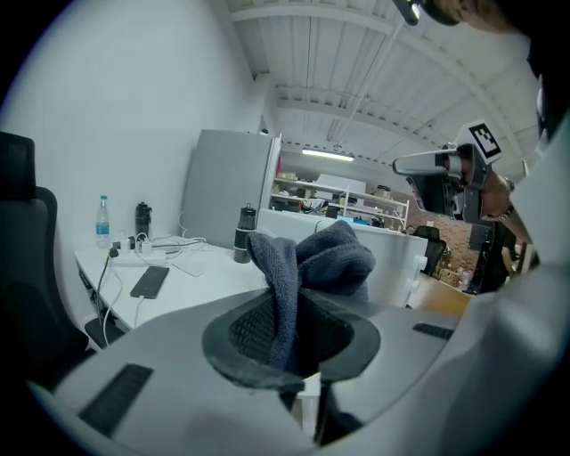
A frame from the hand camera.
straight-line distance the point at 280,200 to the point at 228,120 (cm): 291
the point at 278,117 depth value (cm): 208
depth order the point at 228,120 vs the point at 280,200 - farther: point at 280,200
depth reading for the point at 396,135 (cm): 170
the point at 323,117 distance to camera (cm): 205
